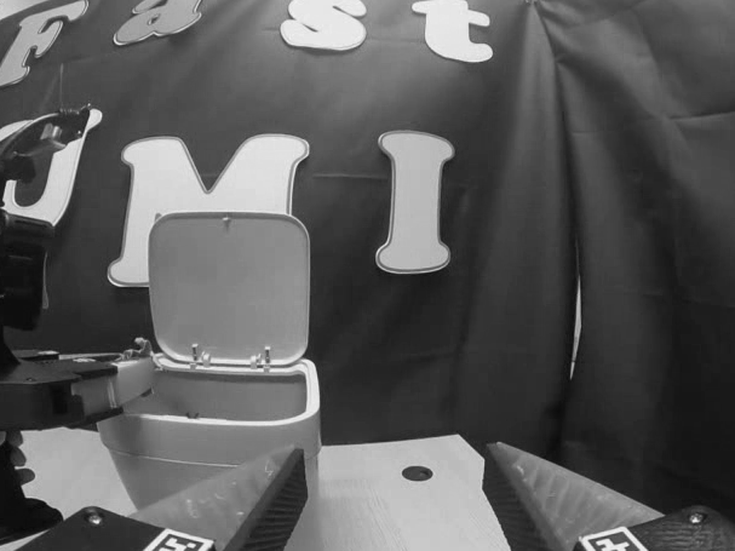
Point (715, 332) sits 0.453 meters from the camera.
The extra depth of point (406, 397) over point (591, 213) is 0.110 meters.
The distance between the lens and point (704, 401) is 0.455 meters.
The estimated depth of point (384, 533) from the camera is 0.447 meters.
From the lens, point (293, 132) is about 0.676 meters away.
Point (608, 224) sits 0.657 meters from the camera.
